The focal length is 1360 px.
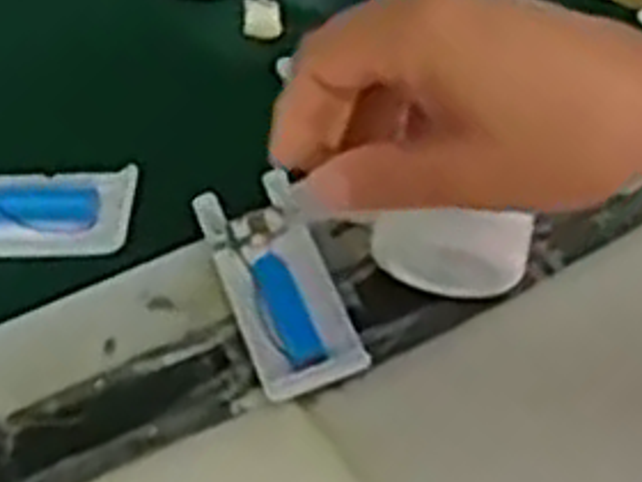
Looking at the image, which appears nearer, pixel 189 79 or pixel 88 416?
pixel 88 416

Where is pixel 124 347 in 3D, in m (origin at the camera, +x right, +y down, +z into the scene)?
(-0.074, 0.040, 0.529)

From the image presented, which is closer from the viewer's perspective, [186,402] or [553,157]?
[553,157]

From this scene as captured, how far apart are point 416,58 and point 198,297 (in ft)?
0.608

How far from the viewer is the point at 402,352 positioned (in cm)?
50.6

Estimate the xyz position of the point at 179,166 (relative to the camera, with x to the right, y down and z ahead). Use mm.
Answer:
(-85, -45, 828)

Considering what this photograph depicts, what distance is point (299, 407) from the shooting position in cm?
49.7

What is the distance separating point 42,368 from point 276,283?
9.3 centimetres

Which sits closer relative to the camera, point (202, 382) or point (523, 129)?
point (523, 129)

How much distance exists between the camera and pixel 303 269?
20.60 inches

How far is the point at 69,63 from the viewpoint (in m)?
0.814

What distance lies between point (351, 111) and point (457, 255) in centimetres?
9.3

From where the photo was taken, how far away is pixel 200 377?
1.700 ft

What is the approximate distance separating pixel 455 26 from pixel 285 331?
0.163 metres

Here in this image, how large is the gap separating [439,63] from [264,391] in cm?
16.1

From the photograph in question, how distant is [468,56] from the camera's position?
15.07 inches

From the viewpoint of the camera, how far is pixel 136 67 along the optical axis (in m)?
0.803

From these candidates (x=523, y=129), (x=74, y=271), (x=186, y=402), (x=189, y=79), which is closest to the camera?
(x=523, y=129)

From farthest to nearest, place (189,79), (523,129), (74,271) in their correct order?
1. (189,79)
2. (74,271)
3. (523,129)

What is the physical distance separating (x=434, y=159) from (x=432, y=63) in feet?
0.095

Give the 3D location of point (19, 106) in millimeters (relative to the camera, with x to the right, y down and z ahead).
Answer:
(-181, -81, 831)

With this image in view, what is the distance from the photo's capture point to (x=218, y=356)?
1.712 ft

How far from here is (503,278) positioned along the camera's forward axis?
512 millimetres
